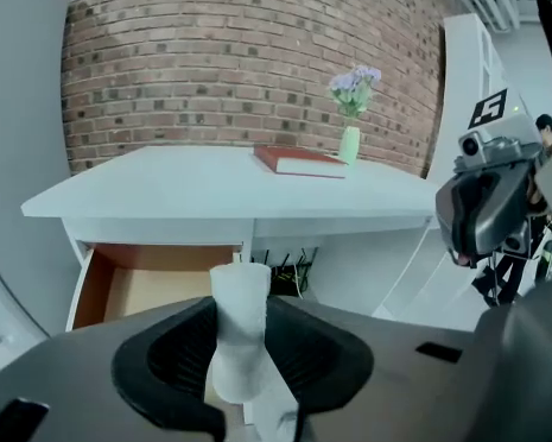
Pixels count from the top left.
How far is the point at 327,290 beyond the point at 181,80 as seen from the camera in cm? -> Approximately 39.8 centimetres.
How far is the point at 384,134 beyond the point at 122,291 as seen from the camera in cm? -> Approximately 67.2 centimetres.
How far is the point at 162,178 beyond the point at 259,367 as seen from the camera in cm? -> Approximately 17.8 centimetres.
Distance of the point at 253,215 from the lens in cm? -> It's roughly 22.2 centimetres from the lens.
